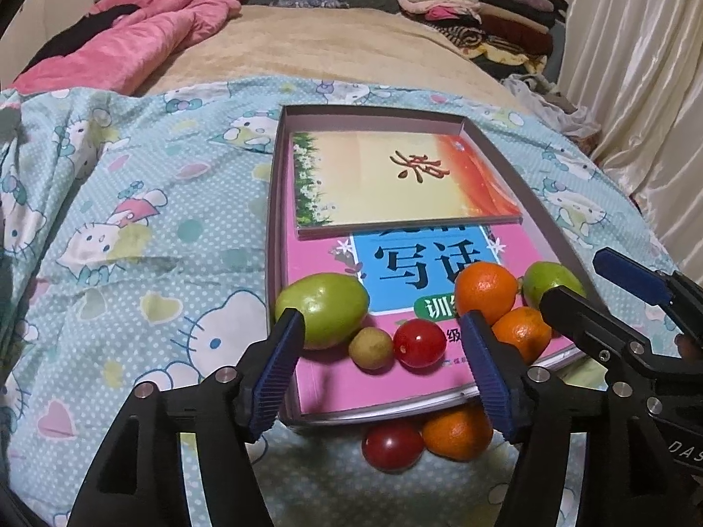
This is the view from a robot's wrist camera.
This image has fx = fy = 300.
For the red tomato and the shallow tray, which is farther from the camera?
The shallow tray
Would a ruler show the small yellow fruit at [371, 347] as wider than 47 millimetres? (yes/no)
No
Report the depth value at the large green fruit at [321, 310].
141 millimetres
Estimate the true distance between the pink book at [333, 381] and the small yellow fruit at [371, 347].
30 millimetres
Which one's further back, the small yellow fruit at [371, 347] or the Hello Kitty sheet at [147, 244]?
The Hello Kitty sheet
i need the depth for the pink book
148 millimetres
